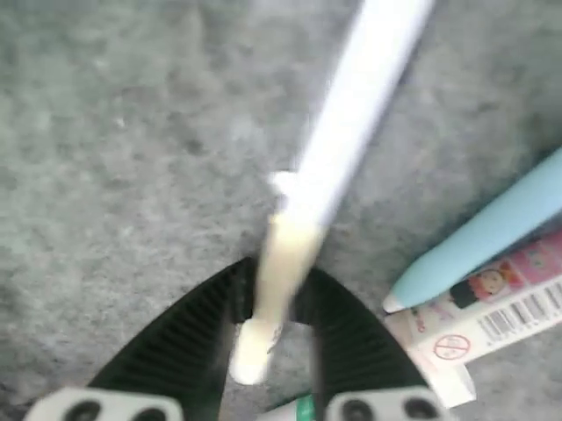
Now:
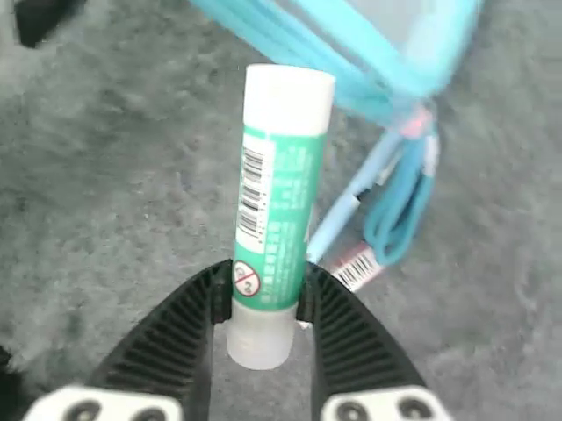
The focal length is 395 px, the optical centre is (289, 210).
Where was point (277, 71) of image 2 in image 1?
moved
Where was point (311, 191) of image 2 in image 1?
moved
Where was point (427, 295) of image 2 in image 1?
out of view
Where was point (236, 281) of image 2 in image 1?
moved
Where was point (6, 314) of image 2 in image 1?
out of view
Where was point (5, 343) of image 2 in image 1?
out of view
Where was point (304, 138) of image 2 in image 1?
moved
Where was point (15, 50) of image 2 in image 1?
out of view
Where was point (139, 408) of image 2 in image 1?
on the gripper
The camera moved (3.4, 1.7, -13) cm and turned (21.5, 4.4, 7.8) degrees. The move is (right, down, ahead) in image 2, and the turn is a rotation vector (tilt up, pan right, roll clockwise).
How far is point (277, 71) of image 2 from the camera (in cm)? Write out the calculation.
Same point in image 1: it moved, so can't triangulate
Depth by eye ≈ 9.4 cm
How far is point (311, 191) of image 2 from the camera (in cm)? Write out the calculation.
Same point in image 1: it moved, so can't triangulate
Depth by eye ≈ 11.0 cm
